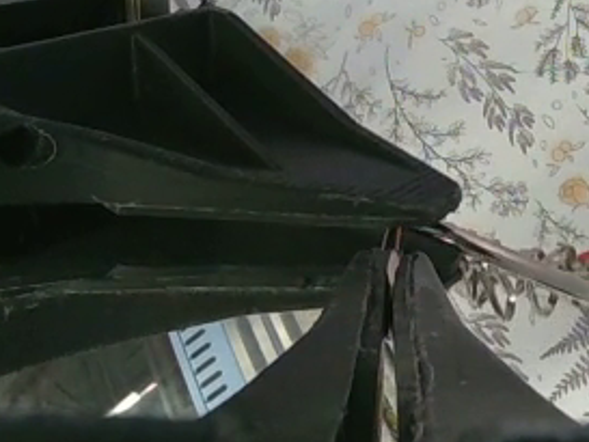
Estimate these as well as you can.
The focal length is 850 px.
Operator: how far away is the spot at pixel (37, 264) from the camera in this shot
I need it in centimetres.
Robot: Approximately 16.9 cm.
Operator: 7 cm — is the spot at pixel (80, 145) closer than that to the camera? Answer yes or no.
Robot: no
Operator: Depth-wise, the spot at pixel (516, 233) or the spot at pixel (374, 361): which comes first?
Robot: the spot at pixel (374, 361)
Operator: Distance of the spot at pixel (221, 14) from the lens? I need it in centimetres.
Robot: Depth: 19.8 cm.
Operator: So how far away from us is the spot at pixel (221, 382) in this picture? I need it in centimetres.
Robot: Close to 56.1 cm.
